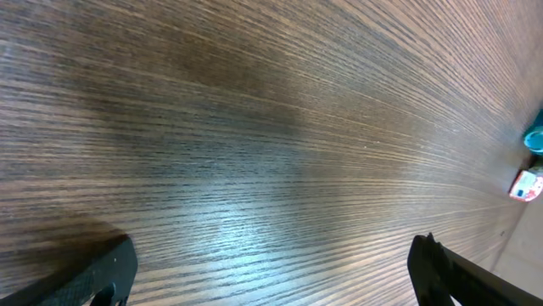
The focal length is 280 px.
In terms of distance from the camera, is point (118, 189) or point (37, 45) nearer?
point (37, 45)

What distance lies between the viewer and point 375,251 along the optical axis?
0.23m

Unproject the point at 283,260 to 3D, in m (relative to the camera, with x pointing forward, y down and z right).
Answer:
(0.155, 0.060, 0.007)

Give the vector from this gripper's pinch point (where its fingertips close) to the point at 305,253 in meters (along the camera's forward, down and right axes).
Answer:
(0.071, 0.027, 0.021)

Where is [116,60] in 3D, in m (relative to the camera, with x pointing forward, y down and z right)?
(0.076, -0.026, -0.043)

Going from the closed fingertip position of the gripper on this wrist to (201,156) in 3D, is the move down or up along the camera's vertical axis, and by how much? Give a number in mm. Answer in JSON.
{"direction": "up", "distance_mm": 33}

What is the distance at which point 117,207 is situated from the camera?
9.0cm

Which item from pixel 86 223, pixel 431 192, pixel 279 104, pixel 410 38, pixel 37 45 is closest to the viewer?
pixel 37 45

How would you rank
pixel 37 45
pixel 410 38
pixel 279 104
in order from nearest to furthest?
pixel 37 45 → pixel 279 104 → pixel 410 38

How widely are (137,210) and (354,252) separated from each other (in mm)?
164

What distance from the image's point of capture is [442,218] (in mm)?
308

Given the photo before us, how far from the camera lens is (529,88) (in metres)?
0.34

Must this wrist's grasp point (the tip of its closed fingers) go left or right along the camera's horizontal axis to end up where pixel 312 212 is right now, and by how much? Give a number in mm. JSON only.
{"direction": "right", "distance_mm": 24}

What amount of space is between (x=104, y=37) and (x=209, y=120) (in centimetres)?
3.9

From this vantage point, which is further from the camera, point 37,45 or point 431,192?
point 431,192

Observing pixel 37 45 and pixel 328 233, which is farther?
pixel 328 233

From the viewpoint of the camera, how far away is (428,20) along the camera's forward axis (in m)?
0.16

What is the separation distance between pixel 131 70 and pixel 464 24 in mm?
214

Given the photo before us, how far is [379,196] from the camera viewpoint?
0.20 meters

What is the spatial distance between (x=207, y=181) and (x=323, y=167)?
2.63 inches

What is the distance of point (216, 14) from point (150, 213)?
7.2cm

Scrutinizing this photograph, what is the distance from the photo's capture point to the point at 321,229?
0.17 m

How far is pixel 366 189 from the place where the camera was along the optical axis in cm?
18.4

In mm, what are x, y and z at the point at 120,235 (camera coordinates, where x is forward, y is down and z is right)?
(94, 28, -52)

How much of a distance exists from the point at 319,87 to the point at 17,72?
10.3 centimetres

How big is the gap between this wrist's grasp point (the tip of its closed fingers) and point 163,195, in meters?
0.04

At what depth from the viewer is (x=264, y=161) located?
0.397 feet
